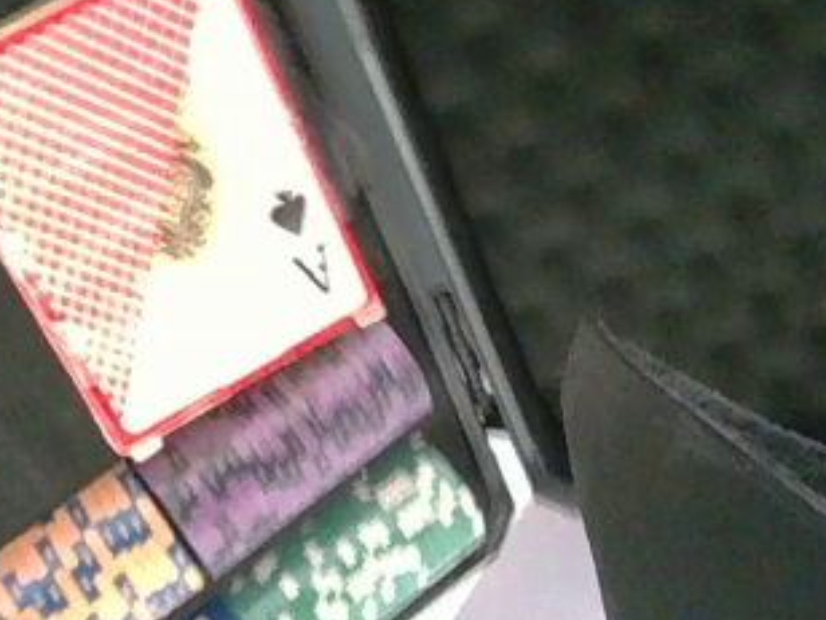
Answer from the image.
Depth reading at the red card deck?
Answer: 9.1 inches
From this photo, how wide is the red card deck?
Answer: 2.6 inches
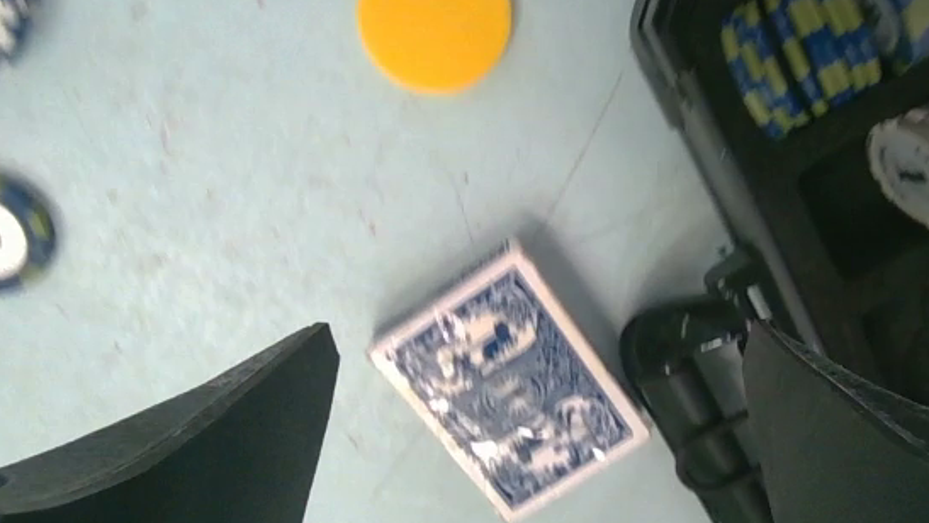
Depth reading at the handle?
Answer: 10.4 inches
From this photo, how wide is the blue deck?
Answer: 2.6 inches
